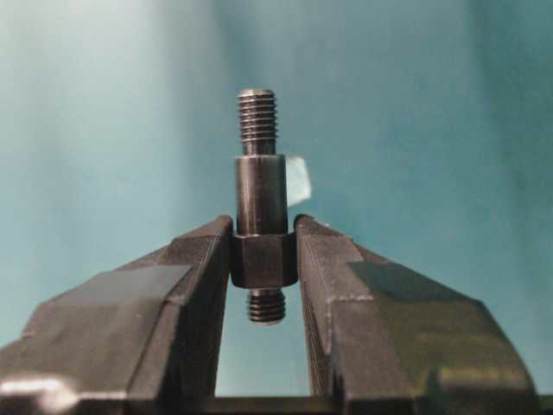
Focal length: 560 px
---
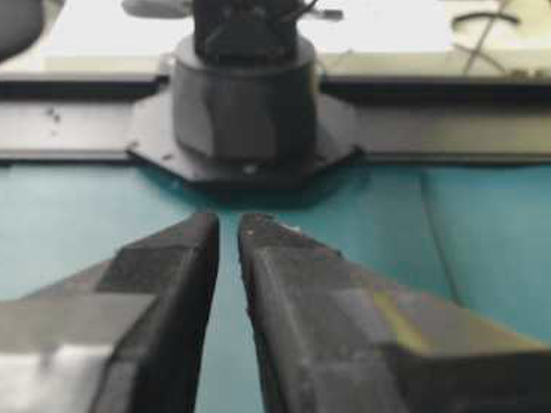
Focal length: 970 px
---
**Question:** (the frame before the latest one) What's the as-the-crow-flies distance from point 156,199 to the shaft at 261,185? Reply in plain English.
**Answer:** That's roughly 0.069 m.

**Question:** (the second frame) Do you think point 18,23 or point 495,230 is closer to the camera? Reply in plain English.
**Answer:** I'd say point 495,230.

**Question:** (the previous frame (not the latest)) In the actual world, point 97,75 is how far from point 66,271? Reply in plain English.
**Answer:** ~0.072 m

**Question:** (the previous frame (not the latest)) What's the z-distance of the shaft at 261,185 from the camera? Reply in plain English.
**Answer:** Roughly 0.143 m.

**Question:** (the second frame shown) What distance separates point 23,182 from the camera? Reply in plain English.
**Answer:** The camera is 0.629 m from point 23,182.

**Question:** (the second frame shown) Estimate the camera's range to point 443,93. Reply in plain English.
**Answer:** About 0.751 m from the camera.

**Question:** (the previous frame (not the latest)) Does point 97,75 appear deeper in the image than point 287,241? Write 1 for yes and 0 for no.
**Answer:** 1

